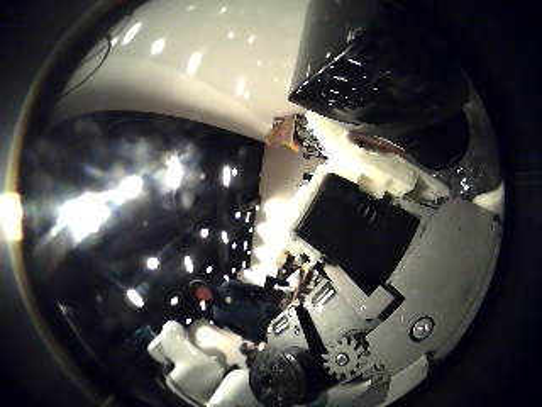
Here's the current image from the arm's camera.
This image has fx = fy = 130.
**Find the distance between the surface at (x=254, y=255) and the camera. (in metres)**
7.29

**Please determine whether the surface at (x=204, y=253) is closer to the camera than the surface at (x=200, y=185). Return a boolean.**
False

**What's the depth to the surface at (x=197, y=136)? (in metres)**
3.04

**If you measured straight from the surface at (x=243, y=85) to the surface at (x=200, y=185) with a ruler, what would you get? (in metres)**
3.26

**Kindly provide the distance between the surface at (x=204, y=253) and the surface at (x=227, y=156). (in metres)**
3.71

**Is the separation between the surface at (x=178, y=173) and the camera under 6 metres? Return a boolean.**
True

